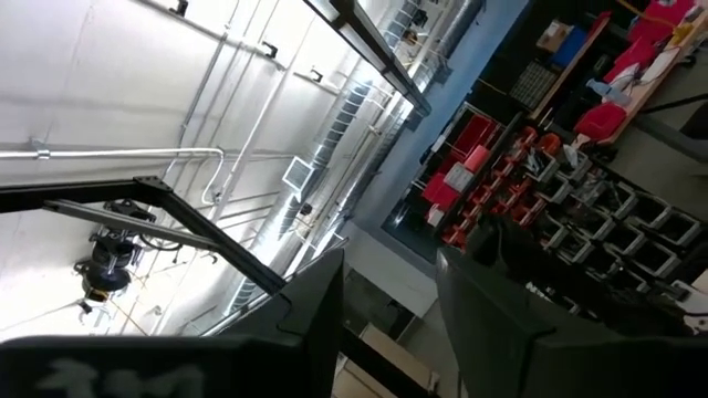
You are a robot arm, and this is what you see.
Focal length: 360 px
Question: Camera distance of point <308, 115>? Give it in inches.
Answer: 155.3 in.

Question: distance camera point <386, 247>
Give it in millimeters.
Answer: 5526 mm.

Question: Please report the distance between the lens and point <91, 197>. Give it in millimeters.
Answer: 663 mm.

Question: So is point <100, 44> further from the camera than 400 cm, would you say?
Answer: No.

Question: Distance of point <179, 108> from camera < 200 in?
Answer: Yes.

